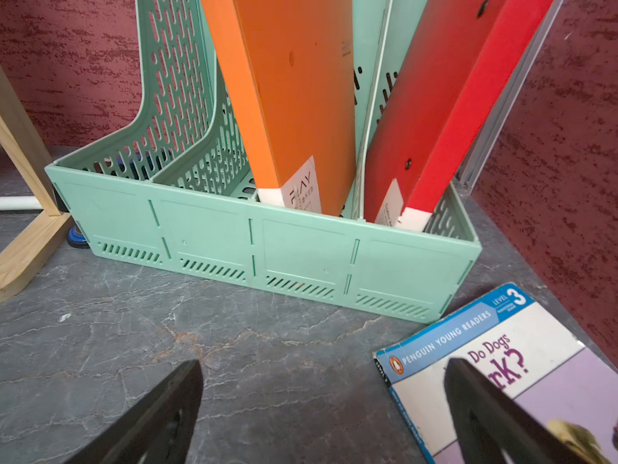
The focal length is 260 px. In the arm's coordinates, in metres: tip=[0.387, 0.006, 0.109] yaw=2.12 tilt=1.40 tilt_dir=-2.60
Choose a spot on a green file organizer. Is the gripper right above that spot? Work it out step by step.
Green file organizer: pixel (214, 237)
Where the gripper would land: (310, 463)
Offset right in the picture: about -0.086 m
Offset up in the picture: about 0.117 m
Picture right, in the arm's axes = (cos(yaw), sin(yaw)) = (cos(2.12), sin(2.12)) = (-0.522, 0.853)
Picture up, in the arm's axes = (-sin(yaw), cos(yaw)) = (-0.853, -0.522)
Move = offset right * picture right + offset up * picture up = -0.086 * (-0.522, 0.853) + 0.117 * (-0.853, -0.522) = (-0.055, -0.134) m
Target = tip + move = (0.387, 0.006) + (-0.055, -0.134) = (0.332, -0.128) m
Distance to move = sqrt((-0.055)^2 + (-0.134)^2) = 0.145 m
Lined up (within 0.02 m)? 0.145 >= 0.02, so no
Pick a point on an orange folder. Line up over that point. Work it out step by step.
Orange folder: pixel (294, 101)
Where the gripper would land: (310, 463)
Offset right in the picture: about -0.024 m
Offset up in the picture: about 0.156 m
Picture right, in the arm's axes = (cos(yaw), sin(yaw)) = (cos(2.12), sin(2.12)) = (-0.522, 0.853)
Picture up, in the arm's axes = (-sin(yaw), cos(yaw)) = (-0.853, -0.522)
Move = offset right * picture right + offset up * picture up = -0.024 * (-0.522, 0.853) + 0.156 * (-0.853, -0.522) = (-0.121, -0.102) m
Target = tip + move = (0.387, 0.006) + (-0.121, -0.102) = (0.266, -0.096) m
Distance to move = sqrt((-0.121)^2 + (-0.102)^2) = 0.158 m
Lined up already (within 0.02 m)? 0.158 >= 0.02, so no
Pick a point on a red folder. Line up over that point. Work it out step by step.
Red folder: pixel (435, 121)
Where the gripper would land: (310, 463)
Offset right in the picture: about 0.066 m
Offset up in the picture: about 0.121 m
Picture right, in the arm's axes = (cos(yaw), sin(yaw)) = (cos(2.12), sin(2.12)) = (-0.522, 0.853)
Picture up, in the arm's axes = (-sin(yaw), cos(yaw)) = (-0.853, -0.522)
Move = offset right * picture right + offset up * picture up = 0.066 * (-0.522, 0.853) + 0.121 * (-0.853, -0.522) = (-0.138, -0.007) m
Target = tip + move = (0.387, 0.006) + (-0.138, -0.007) = (0.249, -0.001) m
Distance to move = sqrt((-0.138)^2 + (-0.007)^2) = 0.138 m
Lined up already (within 0.02 m)? 0.138 >= 0.02, so no
